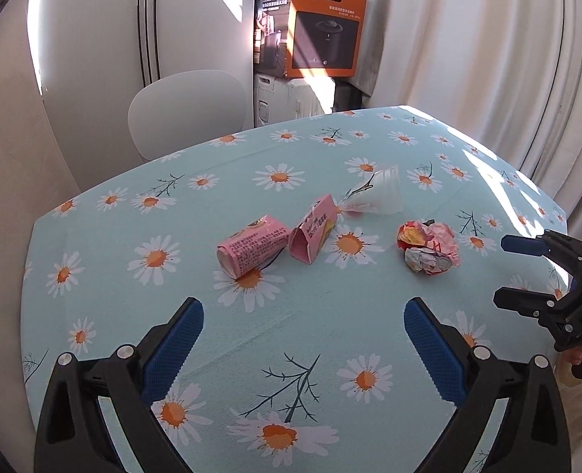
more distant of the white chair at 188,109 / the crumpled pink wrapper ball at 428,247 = The white chair
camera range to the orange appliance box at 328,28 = 782 millimetres
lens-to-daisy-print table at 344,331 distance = 184 millimetres
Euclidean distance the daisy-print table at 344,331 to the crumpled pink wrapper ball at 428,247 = 105 millimetres
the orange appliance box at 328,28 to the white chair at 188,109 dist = 701 millimetres
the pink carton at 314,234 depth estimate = 219 millimetres
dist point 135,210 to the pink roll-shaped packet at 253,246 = 184 millimetres
